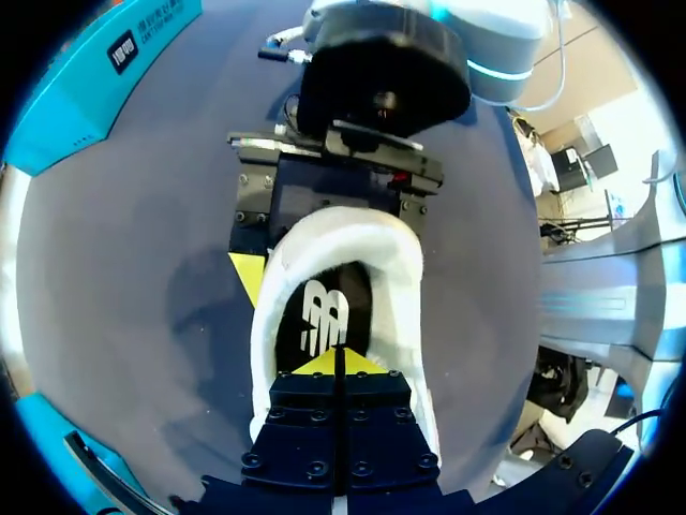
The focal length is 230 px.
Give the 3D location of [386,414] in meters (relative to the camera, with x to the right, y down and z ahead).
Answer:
(0.016, 0.054, 0.066)

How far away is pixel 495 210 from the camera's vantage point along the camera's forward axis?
0.238 metres

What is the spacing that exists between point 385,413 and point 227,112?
10.31 inches

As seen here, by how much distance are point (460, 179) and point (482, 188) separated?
0.136 ft

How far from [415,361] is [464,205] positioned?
0.197 m

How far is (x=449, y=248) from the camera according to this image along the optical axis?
0.212m

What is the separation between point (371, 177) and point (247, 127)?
0.423 ft

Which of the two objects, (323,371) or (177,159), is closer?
(323,371)

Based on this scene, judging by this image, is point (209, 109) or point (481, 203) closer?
point (209, 109)

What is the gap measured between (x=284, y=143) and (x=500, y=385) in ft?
1.198

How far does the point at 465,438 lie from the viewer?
20.6cm

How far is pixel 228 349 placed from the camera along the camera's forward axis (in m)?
0.156

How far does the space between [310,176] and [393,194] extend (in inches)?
3.10

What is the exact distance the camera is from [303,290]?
0.130 metres

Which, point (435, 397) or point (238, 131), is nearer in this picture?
point (238, 131)

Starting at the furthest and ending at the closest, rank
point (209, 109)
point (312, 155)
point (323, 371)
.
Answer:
point (209, 109), point (312, 155), point (323, 371)

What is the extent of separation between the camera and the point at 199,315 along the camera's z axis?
0.153 metres

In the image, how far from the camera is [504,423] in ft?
0.747

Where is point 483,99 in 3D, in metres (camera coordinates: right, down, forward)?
(0.169, -0.194, 0.175)

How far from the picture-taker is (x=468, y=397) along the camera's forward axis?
0.685ft

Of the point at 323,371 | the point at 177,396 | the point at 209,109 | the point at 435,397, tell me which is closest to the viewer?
the point at 323,371

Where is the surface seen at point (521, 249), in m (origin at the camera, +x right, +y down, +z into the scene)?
(0.257, -0.019, 0.248)

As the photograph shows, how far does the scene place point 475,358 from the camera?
21.3 cm
